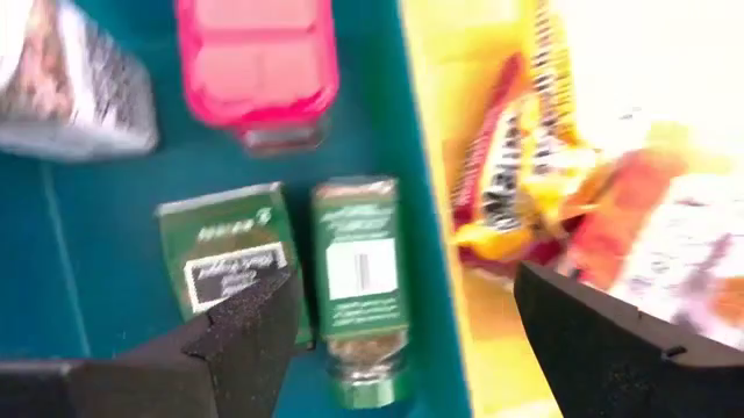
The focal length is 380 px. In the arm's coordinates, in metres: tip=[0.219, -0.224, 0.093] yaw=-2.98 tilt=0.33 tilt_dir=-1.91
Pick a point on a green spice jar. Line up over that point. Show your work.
Green spice jar: pixel (357, 237)
Going straight down, the gripper lands at: (374, 244)
Offset right in the image ≈ -0.009 m
Offset up in the image ≈ 0.003 m
Image right, in the arm's axes = (cos(yaw), sin(yaw)) = (cos(-2.98), sin(-2.98)) = (-0.987, -0.161)
Image up, in the arm's axes = (-sin(yaw), cos(yaw)) = (0.161, -0.987)
Move = offset right * image right + offset up * image up = -0.009 * (-0.987, -0.161) + 0.003 * (0.161, -0.987) = (0.009, -0.002) m
Target = tip + move = (0.219, -0.224) + (0.009, -0.002) = (0.228, -0.226) m
Length of the move = sqrt(0.009^2 + (-0.002)^2) = 0.009 m
Already lined up (within 0.02 m)? 0.009 < 0.02, so yes
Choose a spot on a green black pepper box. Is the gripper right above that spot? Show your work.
Green black pepper box: pixel (226, 230)
Going straight down, the gripper lands at: (374, 244)
Offset right in the image ≈ -0.069 m
Offset up in the image ≈ 0.007 m
Image right, in the arm's axes = (cos(yaw), sin(yaw)) = (cos(-2.98), sin(-2.98)) = (-0.987, -0.161)
Image up, in the arm's axes = (-sin(yaw), cos(yaw)) = (0.161, -0.987)
Move = offset right * image right + offset up * image up = -0.069 * (-0.987, -0.161) + 0.007 * (0.161, -0.987) = (0.069, 0.004) m
Target = tip + move = (0.219, -0.224) + (0.069, 0.004) = (0.288, -0.220) m
Length of the move = sqrt(0.069^2 + 0.004^2) = 0.069 m
Lined up (within 0.02 m)? 0.069 >= 0.02, so no
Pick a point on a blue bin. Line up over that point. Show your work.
Blue bin: pixel (84, 282)
Going straight down, the gripper lands at: (374, 244)
Offset right in the image ≈ -0.151 m
Offset up in the image ≈ -0.023 m
Image right, in the arm's axes = (cos(yaw), sin(yaw)) = (cos(-2.98), sin(-2.98)) = (-0.987, -0.161)
Image up, in the arm's axes = (-sin(yaw), cos(yaw)) = (0.161, -0.987)
Move = offset right * image right + offset up * image up = -0.151 * (-0.987, -0.161) + (-0.023) * (0.161, -0.987) = (0.145, 0.047) m
Target = tip + move = (0.219, -0.224) + (0.145, 0.047) = (0.364, -0.177) m
Length of the move = sqrt(0.145^2 + 0.047^2) = 0.152 m
Already lined up (within 0.02 m)? 0.152 >= 0.02, so no
